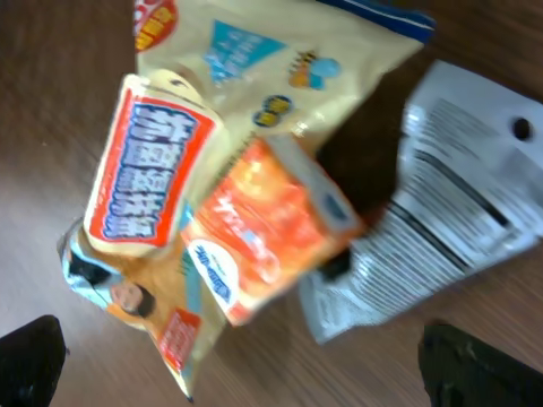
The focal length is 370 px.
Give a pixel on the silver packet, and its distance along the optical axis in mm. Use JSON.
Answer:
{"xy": [470, 215], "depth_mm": 140}

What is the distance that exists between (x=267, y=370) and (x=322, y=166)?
0.381 feet

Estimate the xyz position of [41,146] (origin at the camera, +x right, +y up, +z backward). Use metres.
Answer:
(-0.188, 0.047, -0.283)

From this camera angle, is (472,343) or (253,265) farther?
(253,265)

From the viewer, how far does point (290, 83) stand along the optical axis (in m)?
0.140

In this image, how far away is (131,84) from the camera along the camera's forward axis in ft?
0.464

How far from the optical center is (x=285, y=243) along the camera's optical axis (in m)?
0.140

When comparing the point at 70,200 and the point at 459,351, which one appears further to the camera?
the point at 70,200

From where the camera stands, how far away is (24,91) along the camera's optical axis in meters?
0.291

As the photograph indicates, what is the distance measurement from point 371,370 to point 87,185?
0.728 ft

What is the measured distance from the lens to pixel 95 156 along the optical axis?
0.845ft

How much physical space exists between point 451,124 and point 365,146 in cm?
4.6

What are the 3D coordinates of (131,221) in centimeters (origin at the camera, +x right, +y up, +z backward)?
(-7.2, -0.9, -18.3)

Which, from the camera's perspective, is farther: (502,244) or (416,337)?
(416,337)

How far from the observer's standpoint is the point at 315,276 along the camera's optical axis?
0.164m

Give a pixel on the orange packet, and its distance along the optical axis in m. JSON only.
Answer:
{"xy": [266, 231], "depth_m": 0.145}

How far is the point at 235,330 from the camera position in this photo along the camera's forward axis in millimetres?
213

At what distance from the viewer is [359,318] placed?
0.168 metres

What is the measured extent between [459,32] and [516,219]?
8.5 centimetres
